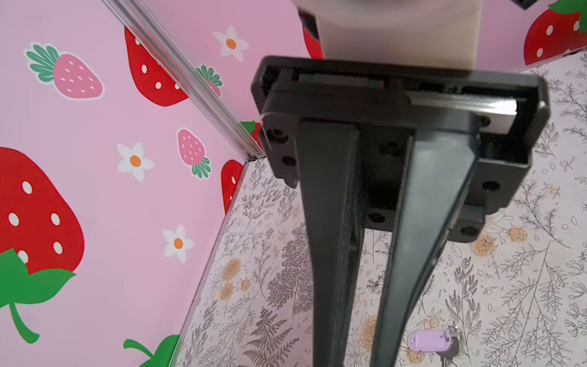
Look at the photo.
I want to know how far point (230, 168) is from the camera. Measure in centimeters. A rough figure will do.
83 centimeters.
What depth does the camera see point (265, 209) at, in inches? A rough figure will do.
27 inches.
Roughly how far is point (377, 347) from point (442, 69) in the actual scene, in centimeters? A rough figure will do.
9 centimeters.
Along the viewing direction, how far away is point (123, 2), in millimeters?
674 millimeters.
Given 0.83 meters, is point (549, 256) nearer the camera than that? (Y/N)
Y.
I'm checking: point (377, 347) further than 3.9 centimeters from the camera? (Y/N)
Y.
